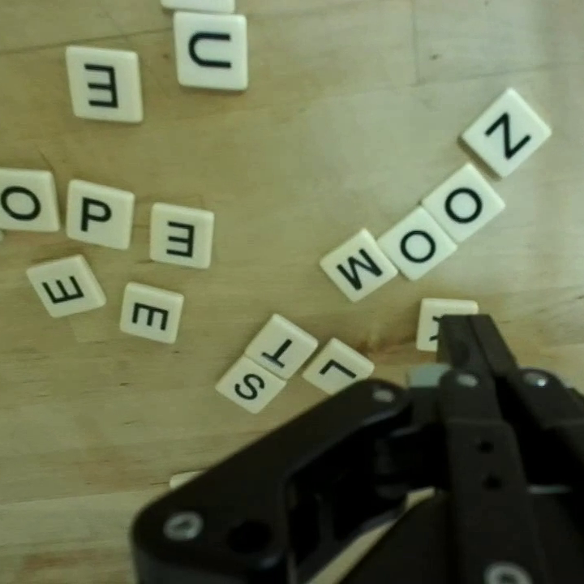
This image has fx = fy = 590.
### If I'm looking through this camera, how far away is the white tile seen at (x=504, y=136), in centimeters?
Roughly 17.0 cm from the viewpoint.

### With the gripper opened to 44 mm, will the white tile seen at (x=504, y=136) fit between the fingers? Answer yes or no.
yes

